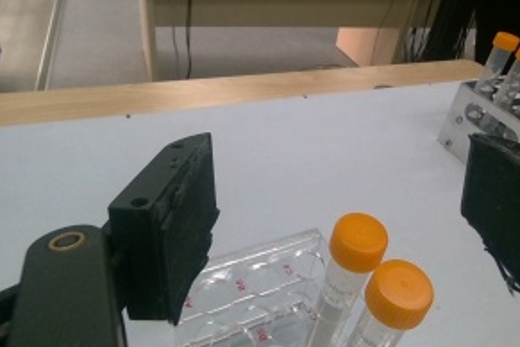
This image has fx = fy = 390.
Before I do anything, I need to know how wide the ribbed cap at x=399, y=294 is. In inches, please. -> 0.8 in
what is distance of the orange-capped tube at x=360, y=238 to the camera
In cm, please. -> 14.2 cm
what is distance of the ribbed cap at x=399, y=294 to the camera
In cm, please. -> 12.5 cm
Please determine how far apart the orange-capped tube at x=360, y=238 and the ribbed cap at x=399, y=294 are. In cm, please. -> 2.4 cm
